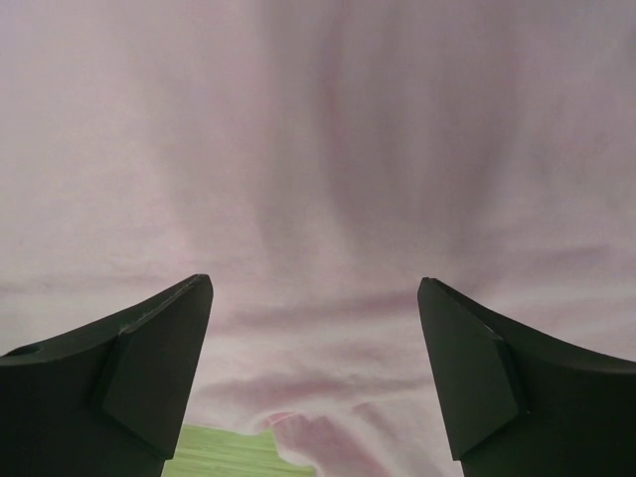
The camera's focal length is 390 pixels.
Q1. Distance of the point at 357,193 from camera < 0.07 m? (yes/no)
A1. No

Q2. Distance of the point at 581,152 from camera < 0.083 m? (yes/no)
A2. No

Q3. Distance of the point at 339,306 from camera < 0.4 m? (yes/no)
A3. Yes

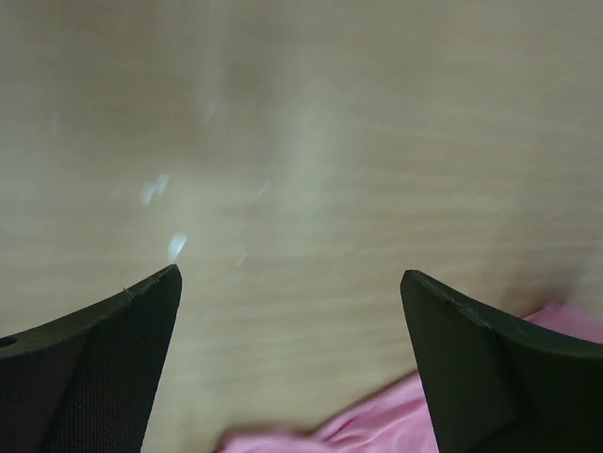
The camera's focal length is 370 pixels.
Q4. Distance of the point at 577,300 from camera < 0.22 m? (yes/no)
A4. No

Q5. Distance of the point at 287,188 from camera < 0.2 m? (yes/no)
A5. No

Q6. Distance of the point at 105,39 from camera < 0.3 m? (yes/no)
A6. Yes

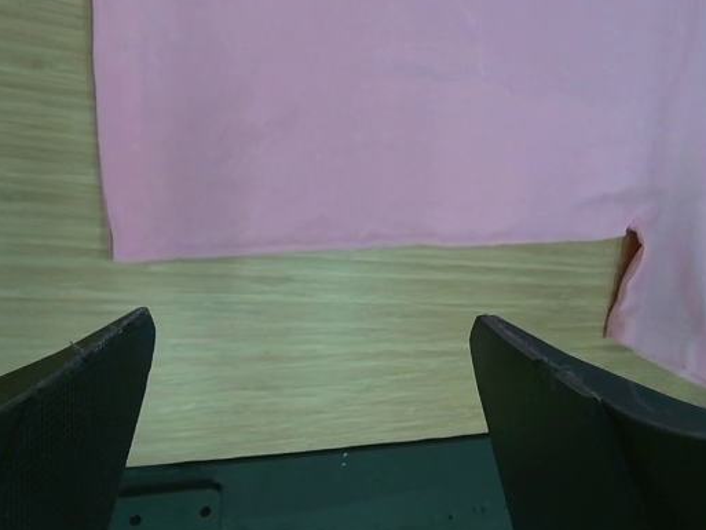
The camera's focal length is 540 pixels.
Q7. Distance of the point at 578,399 from camera < 0.05 m? (yes/no)
A7. No

Q8. Distance of the point at 167,417 from camera < 0.2 m? (yes/no)
A8. No

Q9. Distance of the point at 324,271 from camera < 0.2 m? (yes/no)
A9. No

